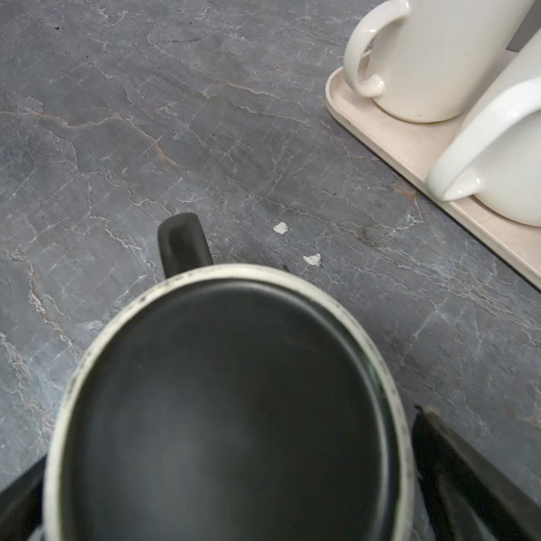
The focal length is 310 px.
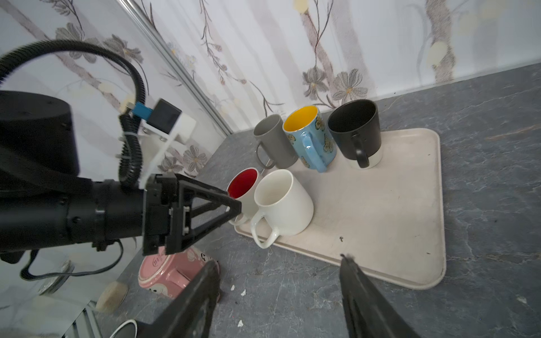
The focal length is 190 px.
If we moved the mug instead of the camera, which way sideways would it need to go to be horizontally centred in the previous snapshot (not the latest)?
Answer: left
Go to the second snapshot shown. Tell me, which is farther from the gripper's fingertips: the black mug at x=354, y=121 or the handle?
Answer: the black mug
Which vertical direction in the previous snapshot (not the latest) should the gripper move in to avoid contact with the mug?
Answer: down
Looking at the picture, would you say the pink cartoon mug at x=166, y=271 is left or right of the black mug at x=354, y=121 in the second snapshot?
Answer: left
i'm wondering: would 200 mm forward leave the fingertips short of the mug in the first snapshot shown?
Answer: no
